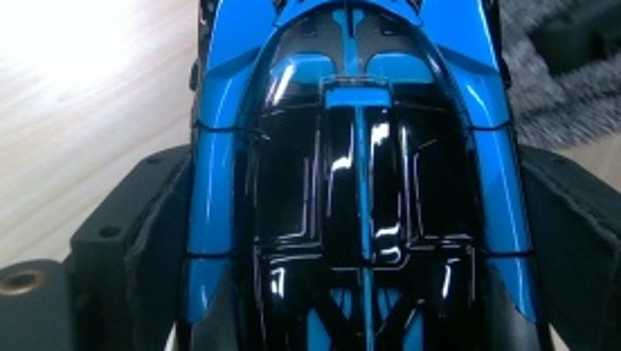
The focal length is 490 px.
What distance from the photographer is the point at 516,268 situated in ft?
0.27

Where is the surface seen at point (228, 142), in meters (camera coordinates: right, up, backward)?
(-0.015, 0.006, -0.087)

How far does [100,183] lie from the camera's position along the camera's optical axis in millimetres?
226

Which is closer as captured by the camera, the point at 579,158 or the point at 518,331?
the point at 518,331

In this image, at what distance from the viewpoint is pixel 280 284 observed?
0.256 feet

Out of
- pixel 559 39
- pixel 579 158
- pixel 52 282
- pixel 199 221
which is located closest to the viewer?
pixel 52 282

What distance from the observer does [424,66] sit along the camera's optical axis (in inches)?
3.34

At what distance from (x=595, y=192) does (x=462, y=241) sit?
0.070 ft

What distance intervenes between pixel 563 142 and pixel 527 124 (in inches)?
0.52

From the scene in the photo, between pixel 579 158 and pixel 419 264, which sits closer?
pixel 419 264

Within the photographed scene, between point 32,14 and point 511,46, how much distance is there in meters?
0.27

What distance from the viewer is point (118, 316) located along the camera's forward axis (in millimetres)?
68

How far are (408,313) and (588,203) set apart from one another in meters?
0.03

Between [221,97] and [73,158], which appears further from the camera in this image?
[73,158]

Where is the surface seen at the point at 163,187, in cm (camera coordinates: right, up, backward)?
(-2.4, -0.2, -8.0)

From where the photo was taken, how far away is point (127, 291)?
67 millimetres

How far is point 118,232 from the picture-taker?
68 mm

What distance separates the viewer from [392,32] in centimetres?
8.8

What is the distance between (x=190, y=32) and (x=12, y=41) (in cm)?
9.8

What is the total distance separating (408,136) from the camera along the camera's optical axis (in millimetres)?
81

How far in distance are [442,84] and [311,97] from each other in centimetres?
2.3

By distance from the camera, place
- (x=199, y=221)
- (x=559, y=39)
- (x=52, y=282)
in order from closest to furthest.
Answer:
(x=52, y=282), (x=199, y=221), (x=559, y=39)

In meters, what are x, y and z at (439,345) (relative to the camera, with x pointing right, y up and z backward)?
(0.020, -0.026, -0.077)
